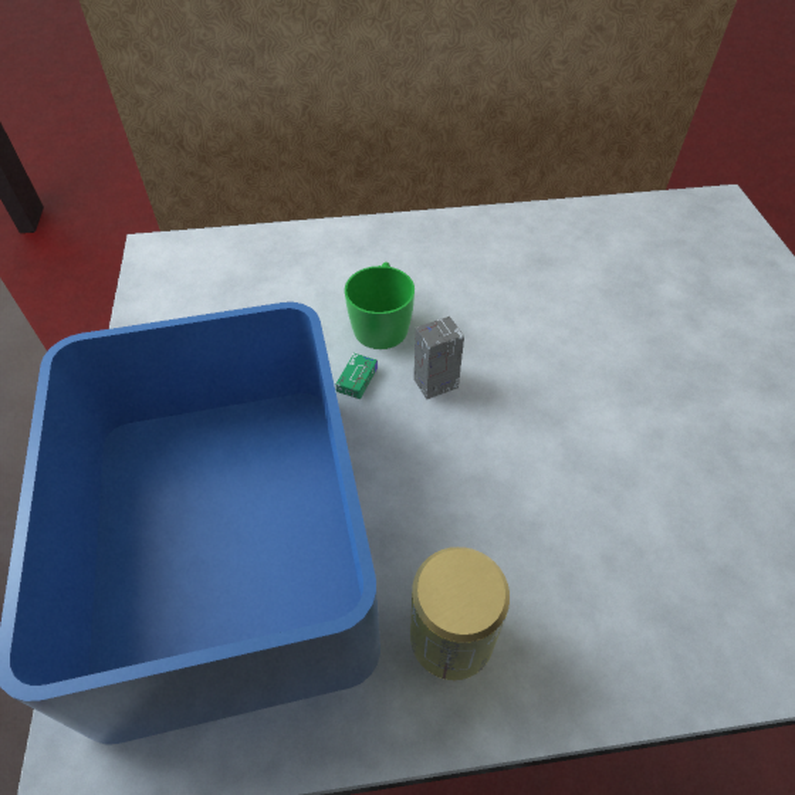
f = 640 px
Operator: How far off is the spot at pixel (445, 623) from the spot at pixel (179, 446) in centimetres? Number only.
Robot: 36.2
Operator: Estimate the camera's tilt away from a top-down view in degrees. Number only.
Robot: 38
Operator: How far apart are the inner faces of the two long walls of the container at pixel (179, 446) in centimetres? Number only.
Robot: 23.7
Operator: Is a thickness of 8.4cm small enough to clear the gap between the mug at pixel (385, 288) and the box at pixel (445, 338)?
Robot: No
